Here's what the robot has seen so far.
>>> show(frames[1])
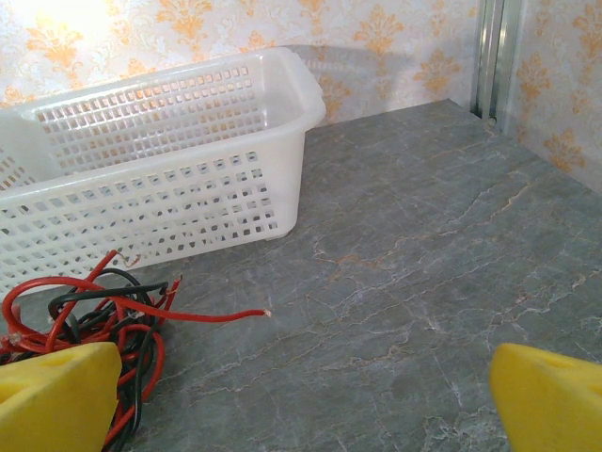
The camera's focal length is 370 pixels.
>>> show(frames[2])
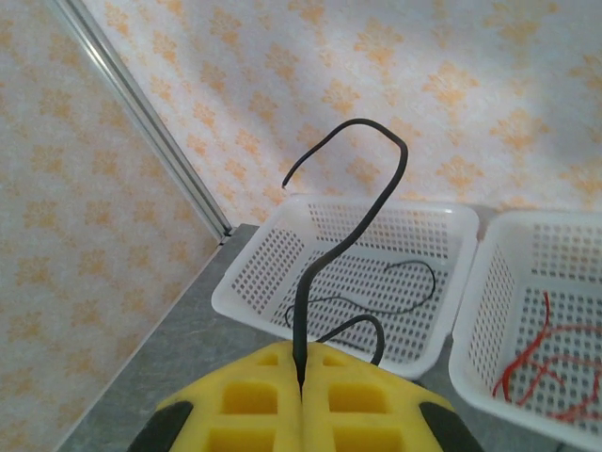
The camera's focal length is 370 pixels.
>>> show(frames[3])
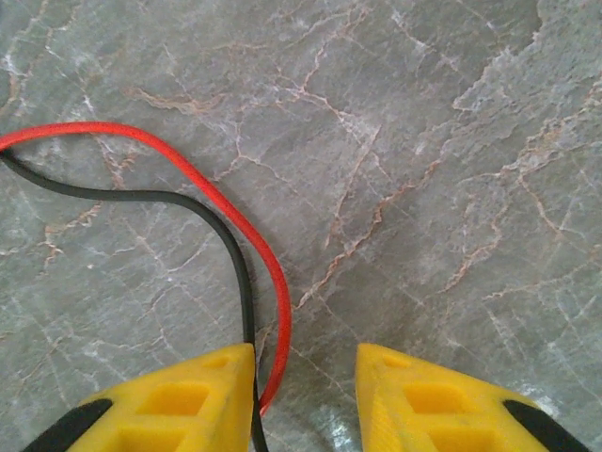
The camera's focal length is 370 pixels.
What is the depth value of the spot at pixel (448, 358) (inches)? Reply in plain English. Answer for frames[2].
The spot at pixel (448, 358) sits about 18.8 inches away.

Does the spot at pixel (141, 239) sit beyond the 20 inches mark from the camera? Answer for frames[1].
no

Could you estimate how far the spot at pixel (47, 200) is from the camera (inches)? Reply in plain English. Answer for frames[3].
Somewhere near 4.6 inches.

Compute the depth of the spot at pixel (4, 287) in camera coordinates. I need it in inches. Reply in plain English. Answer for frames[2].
Depth: 23.0 inches.

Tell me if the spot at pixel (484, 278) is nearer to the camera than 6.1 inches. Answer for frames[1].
no

